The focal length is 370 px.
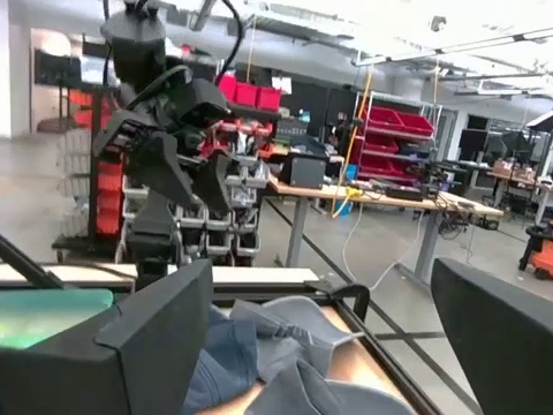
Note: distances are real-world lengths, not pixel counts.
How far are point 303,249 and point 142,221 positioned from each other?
2952 millimetres

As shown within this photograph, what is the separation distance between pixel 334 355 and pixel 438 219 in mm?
2638

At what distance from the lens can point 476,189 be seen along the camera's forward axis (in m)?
5.427

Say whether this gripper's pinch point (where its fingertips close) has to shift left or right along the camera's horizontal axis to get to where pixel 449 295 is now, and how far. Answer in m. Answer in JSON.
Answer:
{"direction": "right", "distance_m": 0.032}

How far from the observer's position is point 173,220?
651mm

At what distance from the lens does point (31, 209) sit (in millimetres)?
3394

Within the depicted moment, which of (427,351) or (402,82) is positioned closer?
(427,351)

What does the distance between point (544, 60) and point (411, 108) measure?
1797 millimetres

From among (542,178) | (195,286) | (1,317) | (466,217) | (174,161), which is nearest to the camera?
(195,286)

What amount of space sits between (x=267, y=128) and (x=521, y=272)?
2990mm

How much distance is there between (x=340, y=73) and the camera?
544.5cm

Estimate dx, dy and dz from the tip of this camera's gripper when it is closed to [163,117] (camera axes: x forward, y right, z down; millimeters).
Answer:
(307, -139, -120)

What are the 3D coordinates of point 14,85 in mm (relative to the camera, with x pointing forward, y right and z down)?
(4825, -3379, -1567)

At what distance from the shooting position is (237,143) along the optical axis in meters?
2.300

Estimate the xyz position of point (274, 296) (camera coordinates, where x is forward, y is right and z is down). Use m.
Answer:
(0.756, -0.003, 0.182)

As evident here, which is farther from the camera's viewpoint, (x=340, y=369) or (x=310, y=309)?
(x=310, y=309)

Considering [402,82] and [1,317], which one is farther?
[402,82]

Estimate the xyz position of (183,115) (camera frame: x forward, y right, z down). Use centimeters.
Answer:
(41.3, -10.2, -10.1)

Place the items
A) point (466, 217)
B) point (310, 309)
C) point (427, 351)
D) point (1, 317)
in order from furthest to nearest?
point (466, 217)
point (427, 351)
point (310, 309)
point (1, 317)

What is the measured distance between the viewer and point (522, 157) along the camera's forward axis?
5.164 metres

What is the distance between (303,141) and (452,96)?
2426 mm

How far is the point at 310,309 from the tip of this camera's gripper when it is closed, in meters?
0.608

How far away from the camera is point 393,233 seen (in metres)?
4.406

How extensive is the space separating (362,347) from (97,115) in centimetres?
237.2

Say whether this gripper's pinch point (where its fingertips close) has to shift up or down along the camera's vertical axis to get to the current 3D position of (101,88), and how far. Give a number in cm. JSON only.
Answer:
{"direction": "up", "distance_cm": 74.9}

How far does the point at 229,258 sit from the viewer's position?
8.034 ft

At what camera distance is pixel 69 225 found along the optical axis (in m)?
2.769
